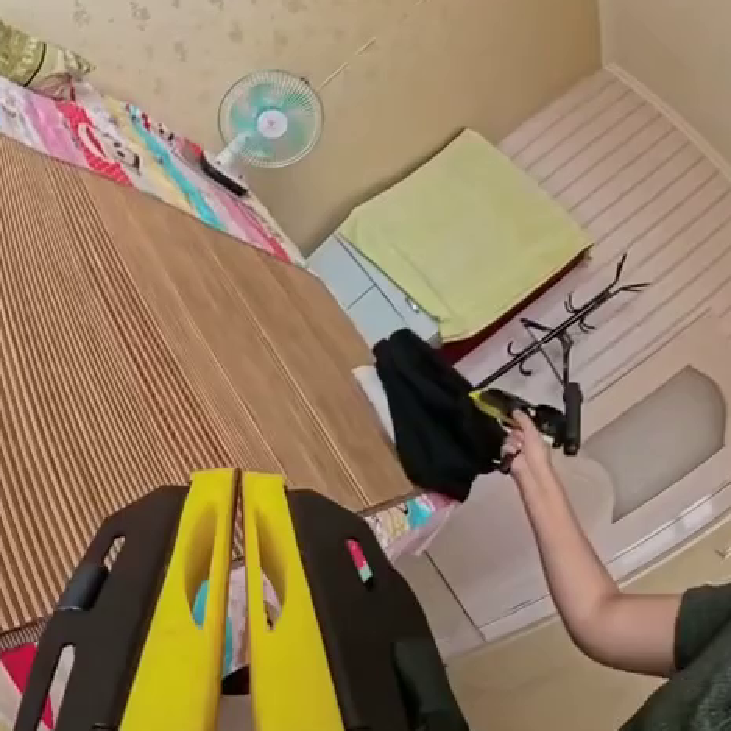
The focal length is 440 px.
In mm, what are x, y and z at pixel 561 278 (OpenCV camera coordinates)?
(1188, -560, 2634)

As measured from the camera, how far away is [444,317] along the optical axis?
8.084ft

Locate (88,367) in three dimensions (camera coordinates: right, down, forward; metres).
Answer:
(-0.334, -0.013, 0.474)

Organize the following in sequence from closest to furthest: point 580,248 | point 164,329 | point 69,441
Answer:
point 69,441 → point 164,329 → point 580,248

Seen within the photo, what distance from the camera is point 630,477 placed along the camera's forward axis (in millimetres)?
2431

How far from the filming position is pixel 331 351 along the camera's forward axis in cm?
127.6

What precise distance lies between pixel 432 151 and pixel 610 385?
1.724 meters

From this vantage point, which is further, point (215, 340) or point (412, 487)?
point (412, 487)

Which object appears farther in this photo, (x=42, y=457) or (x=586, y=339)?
(x=586, y=339)

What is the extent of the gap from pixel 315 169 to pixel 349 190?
344 mm

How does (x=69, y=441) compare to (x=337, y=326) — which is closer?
(x=69, y=441)

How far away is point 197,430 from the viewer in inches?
22.51

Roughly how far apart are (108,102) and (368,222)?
1.618m

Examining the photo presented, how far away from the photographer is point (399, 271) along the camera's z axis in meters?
2.561

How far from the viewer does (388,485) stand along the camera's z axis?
1.026 m

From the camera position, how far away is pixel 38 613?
23.1 centimetres

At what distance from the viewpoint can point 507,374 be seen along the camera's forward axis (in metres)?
2.713

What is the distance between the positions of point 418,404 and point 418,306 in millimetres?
1327

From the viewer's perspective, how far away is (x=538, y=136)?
289.4 cm

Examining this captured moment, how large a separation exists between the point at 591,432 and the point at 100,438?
2678 millimetres

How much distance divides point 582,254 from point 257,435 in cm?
249.2

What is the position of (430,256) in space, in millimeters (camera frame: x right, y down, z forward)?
(385, -625, 2578)

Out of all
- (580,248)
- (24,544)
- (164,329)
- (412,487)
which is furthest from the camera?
(580,248)
